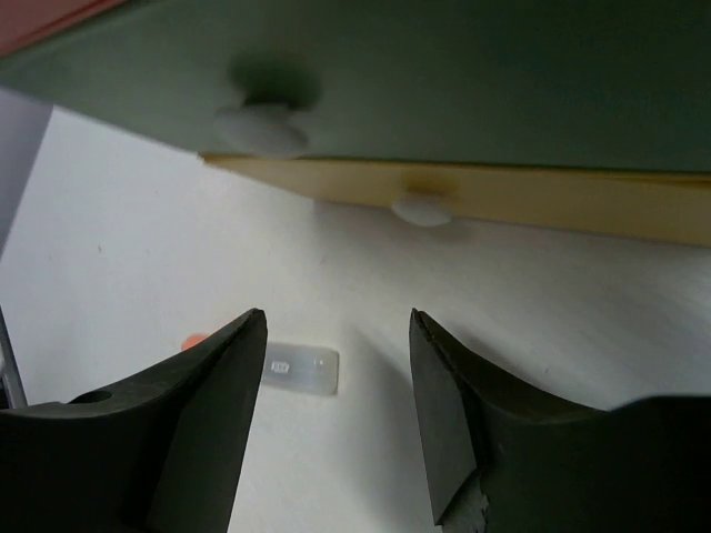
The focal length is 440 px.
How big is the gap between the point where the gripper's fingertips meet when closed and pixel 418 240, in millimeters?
68

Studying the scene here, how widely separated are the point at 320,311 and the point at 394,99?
16.1cm

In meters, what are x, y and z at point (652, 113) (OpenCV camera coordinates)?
(0.043, -0.023, 0.063)

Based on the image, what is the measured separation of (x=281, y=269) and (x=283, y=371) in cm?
5.9

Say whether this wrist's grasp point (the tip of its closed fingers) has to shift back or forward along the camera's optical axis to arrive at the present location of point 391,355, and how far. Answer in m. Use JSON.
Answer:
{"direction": "forward", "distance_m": 0.051}

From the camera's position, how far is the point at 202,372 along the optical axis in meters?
0.09

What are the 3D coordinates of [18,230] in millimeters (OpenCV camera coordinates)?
(-434, -55, 553)

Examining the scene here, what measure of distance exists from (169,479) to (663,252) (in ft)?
0.51

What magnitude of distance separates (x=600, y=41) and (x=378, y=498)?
195 millimetres

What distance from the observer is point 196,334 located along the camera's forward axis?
0.919ft

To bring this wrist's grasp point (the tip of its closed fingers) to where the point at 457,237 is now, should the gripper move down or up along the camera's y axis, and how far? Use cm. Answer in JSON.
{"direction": "up", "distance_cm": 3.2}

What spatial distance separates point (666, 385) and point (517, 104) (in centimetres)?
11.9

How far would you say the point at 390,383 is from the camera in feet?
0.65

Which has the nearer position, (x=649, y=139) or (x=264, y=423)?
(x=649, y=139)

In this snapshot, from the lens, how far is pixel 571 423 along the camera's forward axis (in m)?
0.04

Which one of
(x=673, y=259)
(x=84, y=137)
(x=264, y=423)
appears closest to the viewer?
(x=673, y=259)

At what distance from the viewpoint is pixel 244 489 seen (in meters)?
0.25

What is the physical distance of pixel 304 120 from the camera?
10.0 centimetres

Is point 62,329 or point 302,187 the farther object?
point 62,329

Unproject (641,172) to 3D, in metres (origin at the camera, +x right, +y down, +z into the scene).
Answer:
(0.057, -0.020, 0.086)

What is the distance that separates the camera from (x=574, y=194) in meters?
0.11

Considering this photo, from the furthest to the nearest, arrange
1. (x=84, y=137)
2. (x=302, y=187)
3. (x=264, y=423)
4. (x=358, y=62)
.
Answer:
(x=84, y=137) > (x=264, y=423) > (x=302, y=187) > (x=358, y=62)

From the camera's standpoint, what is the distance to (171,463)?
0.07 meters

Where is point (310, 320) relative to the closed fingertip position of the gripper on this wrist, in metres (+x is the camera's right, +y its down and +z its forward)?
(-0.018, 0.009, 0.083)

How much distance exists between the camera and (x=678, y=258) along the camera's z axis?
0.14 metres

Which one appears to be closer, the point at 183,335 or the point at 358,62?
the point at 358,62

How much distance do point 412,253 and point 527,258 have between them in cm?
5.1
